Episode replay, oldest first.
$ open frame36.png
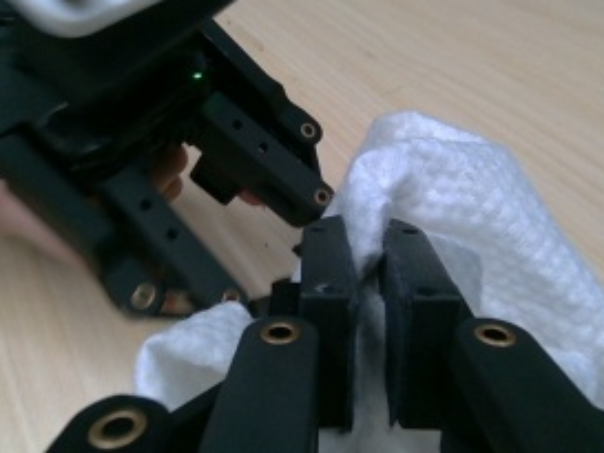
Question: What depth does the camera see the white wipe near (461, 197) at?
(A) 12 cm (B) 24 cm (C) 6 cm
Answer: (A)

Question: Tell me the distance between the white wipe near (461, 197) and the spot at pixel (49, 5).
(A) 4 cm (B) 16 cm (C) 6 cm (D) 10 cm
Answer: (D)

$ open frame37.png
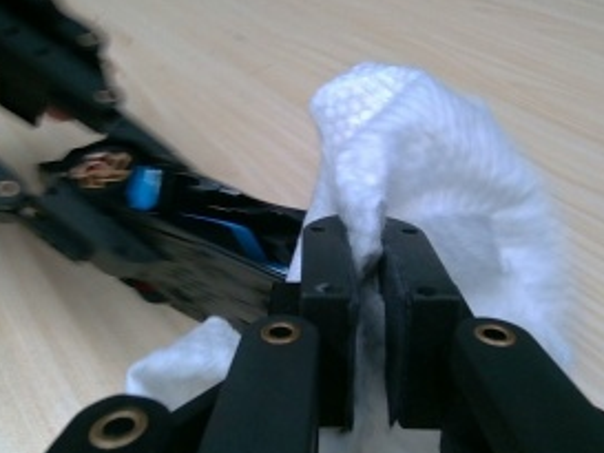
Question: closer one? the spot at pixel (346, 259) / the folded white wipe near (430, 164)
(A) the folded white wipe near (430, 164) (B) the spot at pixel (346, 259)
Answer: (B)

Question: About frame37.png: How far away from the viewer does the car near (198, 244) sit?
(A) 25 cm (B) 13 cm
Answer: (B)

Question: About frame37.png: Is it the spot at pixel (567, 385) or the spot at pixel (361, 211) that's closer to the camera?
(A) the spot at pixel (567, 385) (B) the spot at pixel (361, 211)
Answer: (A)

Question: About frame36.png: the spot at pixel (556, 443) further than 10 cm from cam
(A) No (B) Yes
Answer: (A)

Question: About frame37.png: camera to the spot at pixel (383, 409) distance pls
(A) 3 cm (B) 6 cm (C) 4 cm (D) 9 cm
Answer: (D)

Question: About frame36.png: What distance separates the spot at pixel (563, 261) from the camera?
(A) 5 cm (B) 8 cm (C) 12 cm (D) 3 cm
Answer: (C)

